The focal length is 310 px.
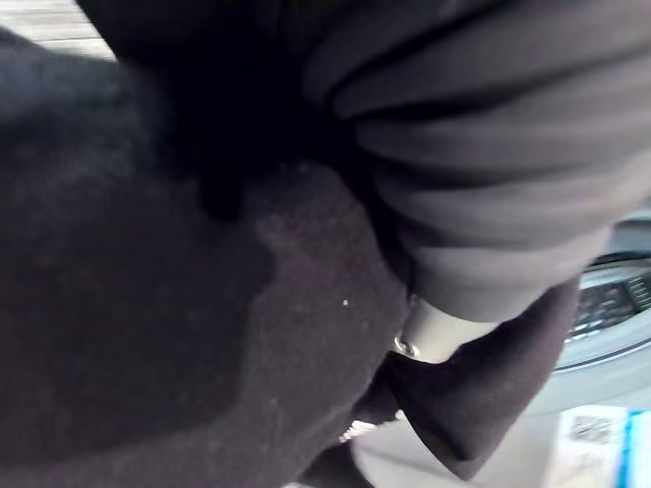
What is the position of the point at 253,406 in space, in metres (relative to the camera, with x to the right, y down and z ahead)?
(-0.016, 0.031, 0.062)

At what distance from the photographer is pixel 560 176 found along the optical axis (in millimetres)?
48

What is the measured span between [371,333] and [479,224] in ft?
0.125

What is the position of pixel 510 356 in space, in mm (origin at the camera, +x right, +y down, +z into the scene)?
(52, 30, 91)

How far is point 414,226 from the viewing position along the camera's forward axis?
64mm

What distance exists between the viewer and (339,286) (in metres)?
0.075

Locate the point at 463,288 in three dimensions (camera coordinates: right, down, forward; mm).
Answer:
(29, 8, 70)

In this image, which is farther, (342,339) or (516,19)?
(342,339)

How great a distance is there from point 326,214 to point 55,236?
0.165 feet

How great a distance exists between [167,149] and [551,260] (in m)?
0.079

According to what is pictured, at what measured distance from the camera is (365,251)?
3.06 inches

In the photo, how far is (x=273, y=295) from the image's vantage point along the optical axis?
63mm

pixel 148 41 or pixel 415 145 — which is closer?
pixel 415 145

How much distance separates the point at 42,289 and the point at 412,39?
0.067m

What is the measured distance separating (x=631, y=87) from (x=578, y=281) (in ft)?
0.204

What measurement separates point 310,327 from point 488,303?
4.1 centimetres

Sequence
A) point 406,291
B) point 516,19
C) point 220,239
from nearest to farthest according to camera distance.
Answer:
point 516,19
point 220,239
point 406,291

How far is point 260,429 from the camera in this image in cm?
6.3

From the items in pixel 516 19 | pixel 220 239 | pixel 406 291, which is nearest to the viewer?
pixel 516 19

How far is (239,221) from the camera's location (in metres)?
0.062

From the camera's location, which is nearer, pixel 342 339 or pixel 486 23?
pixel 486 23

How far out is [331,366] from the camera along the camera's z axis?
0.072 m

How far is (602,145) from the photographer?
44 millimetres
